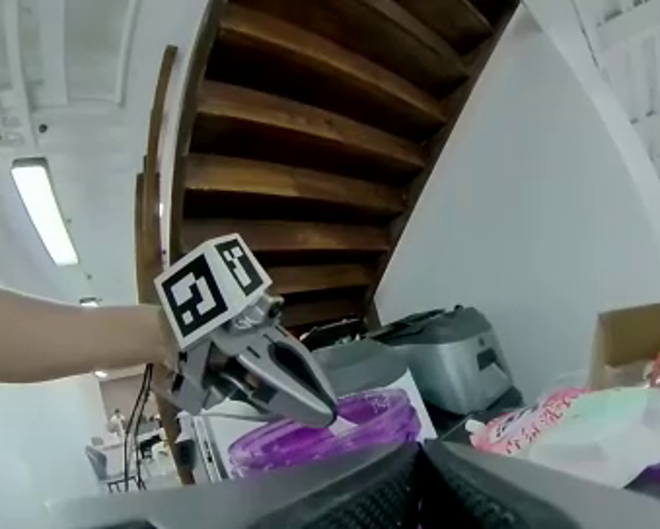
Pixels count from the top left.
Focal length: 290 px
The distance between the lens and the spot at pixel (x=318, y=452) is 0.183 m.
The spot at pixel (x=252, y=316) sits 0.274 m from the camera.
Measured from the camera, the farther of the spot at pixel (x=590, y=197) and the spot at pixel (x=189, y=479) is the spot at pixel (x=189, y=479).
The spot at pixel (x=657, y=327) has a depth from the camera of 0.465 m.
Compared with the spot at pixel (x=183, y=286), the spot at pixel (x=376, y=284) is farther from the lens by 1.789 m.
